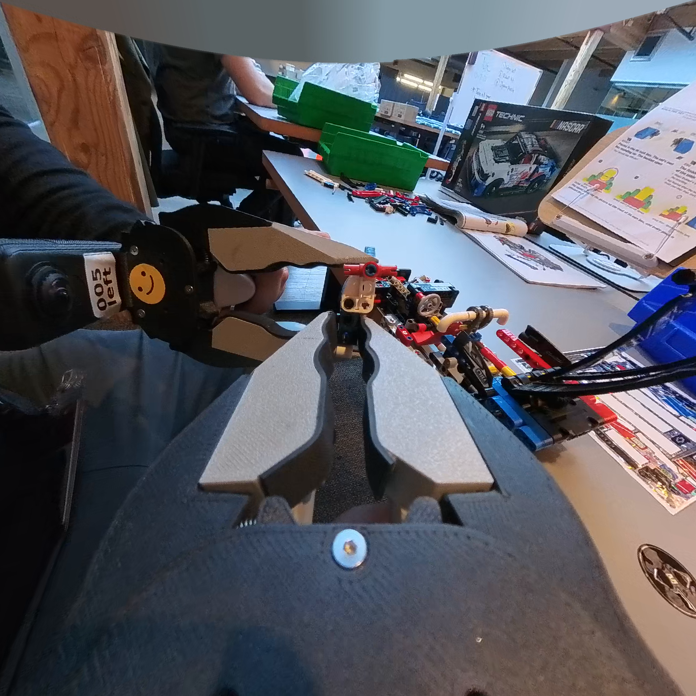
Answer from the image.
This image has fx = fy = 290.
The estimated depth of point (58, 86) from the camera is 29 inches.
The distance between the lens and point (21, 491) is 7 inches.
The estimated depth of point (141, 265) from the camera is 7 inches.
